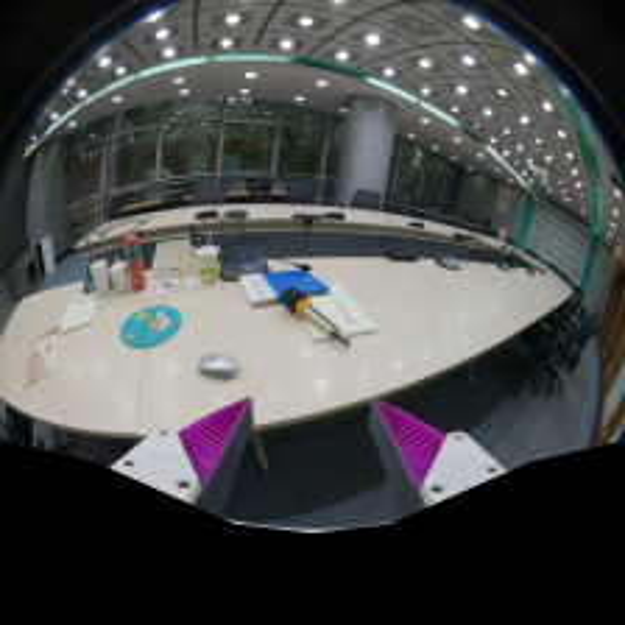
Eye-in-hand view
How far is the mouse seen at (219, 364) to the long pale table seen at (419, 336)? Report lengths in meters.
0.627m.
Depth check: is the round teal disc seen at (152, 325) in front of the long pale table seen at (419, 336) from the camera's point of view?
Yes.
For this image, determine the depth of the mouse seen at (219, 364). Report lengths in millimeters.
525mm.
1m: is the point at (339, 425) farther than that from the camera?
Yes.
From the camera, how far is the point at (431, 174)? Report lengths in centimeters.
689.9cm.
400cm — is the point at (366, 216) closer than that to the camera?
Yes.
